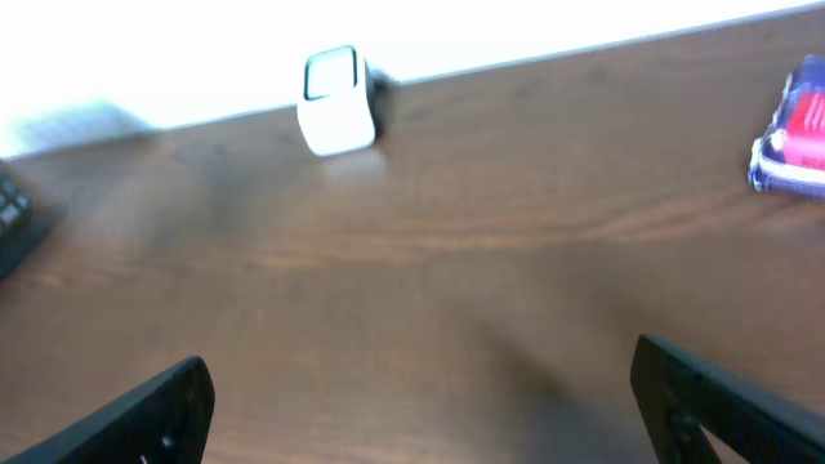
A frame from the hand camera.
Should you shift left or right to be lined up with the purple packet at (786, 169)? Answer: right
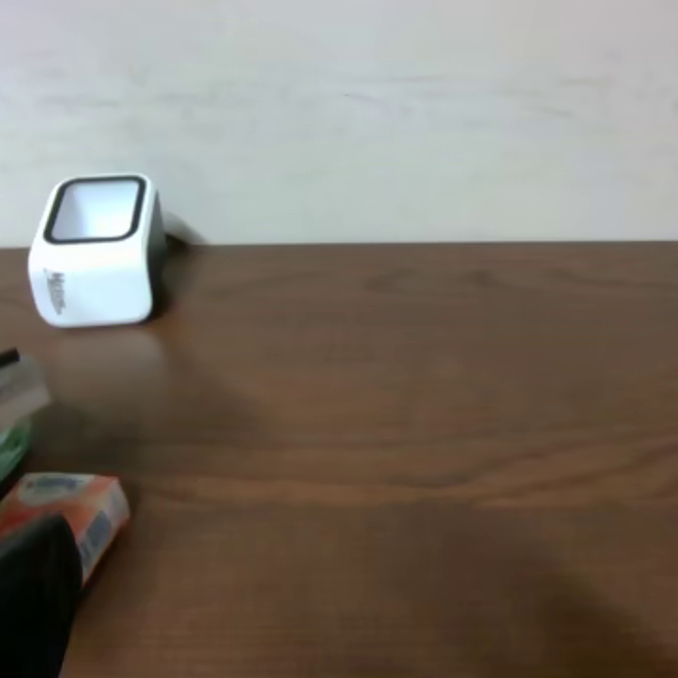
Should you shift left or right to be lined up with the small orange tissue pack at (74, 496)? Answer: left
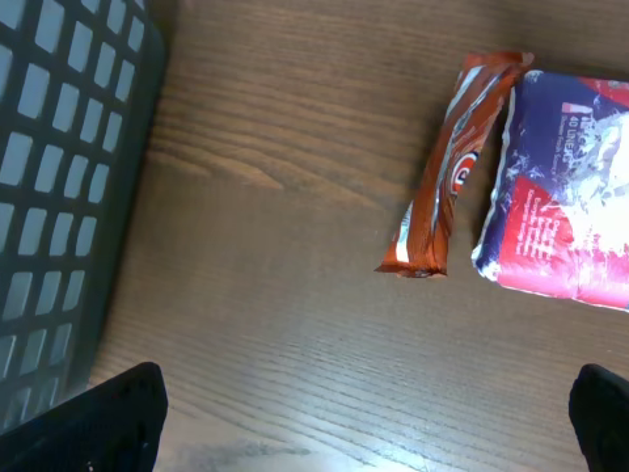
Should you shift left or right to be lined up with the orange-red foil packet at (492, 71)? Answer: right
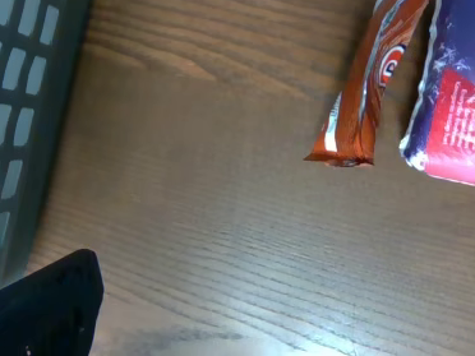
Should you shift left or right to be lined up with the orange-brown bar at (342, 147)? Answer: right
